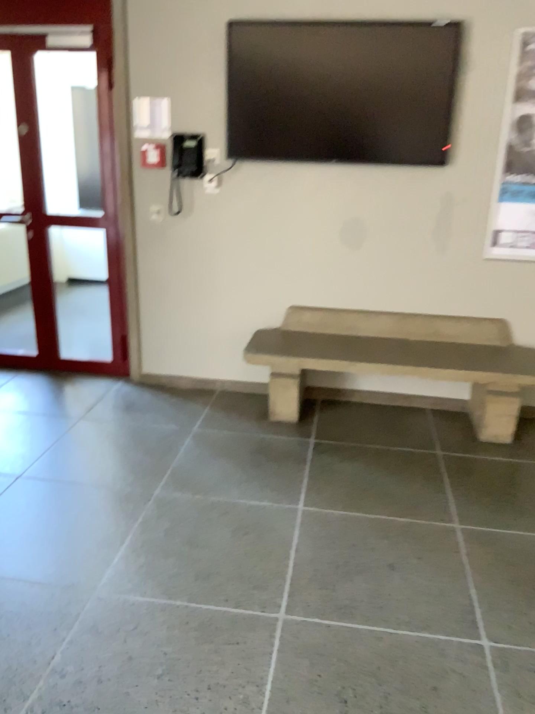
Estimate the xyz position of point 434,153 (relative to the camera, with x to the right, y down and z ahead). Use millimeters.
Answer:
(935, -1086, 3318)

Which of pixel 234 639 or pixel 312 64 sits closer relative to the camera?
pixel 234 639

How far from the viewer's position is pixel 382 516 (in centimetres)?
266

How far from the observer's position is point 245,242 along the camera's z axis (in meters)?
3.74

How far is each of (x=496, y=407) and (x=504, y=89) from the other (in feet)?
5.65

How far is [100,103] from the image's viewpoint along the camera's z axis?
366cm

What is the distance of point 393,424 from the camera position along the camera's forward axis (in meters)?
3.57

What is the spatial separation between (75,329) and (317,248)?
2256mm

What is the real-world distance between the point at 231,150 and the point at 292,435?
1.71m

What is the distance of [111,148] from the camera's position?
12.2 feet

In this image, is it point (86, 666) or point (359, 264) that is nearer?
point (86, 666)

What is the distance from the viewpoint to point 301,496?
280 cm

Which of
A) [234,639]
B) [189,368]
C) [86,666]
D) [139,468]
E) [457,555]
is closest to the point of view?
[86,666]

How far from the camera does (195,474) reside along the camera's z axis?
2.98 metres

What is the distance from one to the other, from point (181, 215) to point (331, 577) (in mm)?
2386

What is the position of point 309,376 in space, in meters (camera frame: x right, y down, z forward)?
(0.25, 0.16, 3.54)

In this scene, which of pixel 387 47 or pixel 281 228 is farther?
pixel 281 228

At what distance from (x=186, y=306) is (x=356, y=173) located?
1.37m

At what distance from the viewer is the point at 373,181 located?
3.50 meters

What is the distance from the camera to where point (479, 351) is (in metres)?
3.43

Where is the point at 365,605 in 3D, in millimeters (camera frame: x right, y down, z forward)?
(353, 917, 2141)

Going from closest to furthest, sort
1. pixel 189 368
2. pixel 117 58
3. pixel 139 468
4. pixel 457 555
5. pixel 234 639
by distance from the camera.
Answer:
pixel 234 639 → pixel 457 555 → pixel 139 468 → pixel 117 58 → pixel 189 368

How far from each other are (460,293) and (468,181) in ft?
2.13
